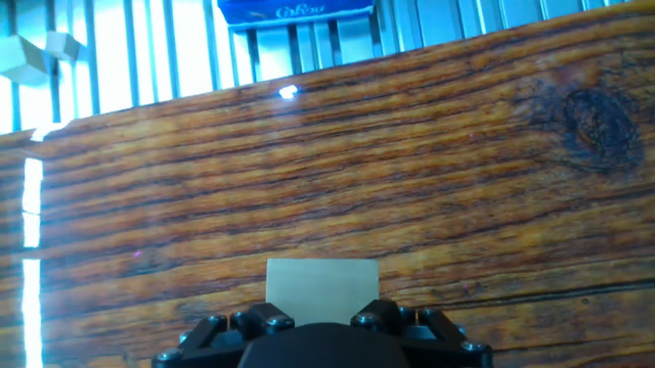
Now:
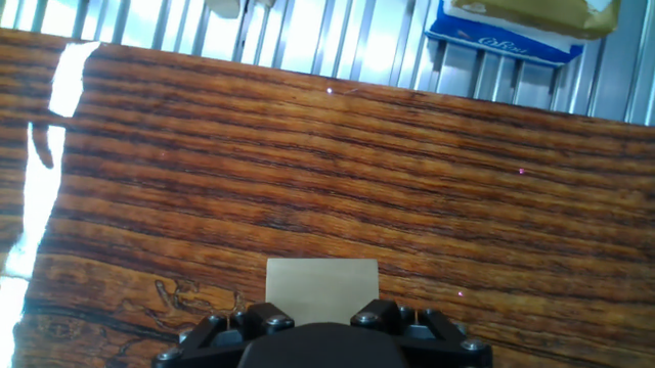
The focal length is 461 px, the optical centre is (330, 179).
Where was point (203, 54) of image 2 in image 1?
[23, 127]
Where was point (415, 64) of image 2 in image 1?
[232, 62]
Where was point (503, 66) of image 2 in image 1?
[318, 33]
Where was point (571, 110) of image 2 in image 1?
[402, 49]
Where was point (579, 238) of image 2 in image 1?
[459, 170]
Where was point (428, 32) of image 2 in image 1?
[229, 26]
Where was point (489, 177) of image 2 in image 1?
[344, 142]
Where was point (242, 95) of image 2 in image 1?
[71, 153]
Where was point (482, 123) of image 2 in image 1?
[317, 93]
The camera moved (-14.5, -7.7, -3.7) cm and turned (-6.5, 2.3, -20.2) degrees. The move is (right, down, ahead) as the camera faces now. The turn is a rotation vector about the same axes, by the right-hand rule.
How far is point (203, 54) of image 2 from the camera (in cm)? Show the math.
In image 1: (23, 127)
Lens distortion: small
Corrected for the turn = (23, 127) rotated by (6.5, -2.3, 20.2) degrees = (34, -42)
Disparity in x = 34 - 203 = -169 px
Pixels from centre = 34 - 330 = -296 px
Depth = (focal length * move right - pixels from centre * move ahead) / disparity = (461 * (-14.5) - (-296) * (-3.7)) / (-169) = (-6684.5 - 1095.2) / (-169) = -7779.7 / (-169) = 46.0 cm
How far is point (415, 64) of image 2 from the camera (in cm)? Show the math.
In image 1: (232, 62)
Lens distortion: small
Corrected for the turn = (232, 62) rotated by (6.5, -2.3, 20.2) degrees = (267, -27)
Disparity in x = 267 - 415 = -148 px
Pixels from centre = 267 - 330 = -63 px
Depth = (focal length * move right - pixels from centre * move ahead) / disparity = (461 * (-14.5) - (-63) * (-3.7)) / (-148) = (-6684.5 - 233.1) / (-148) = -6917.6 / (-148) = 46.7 cm
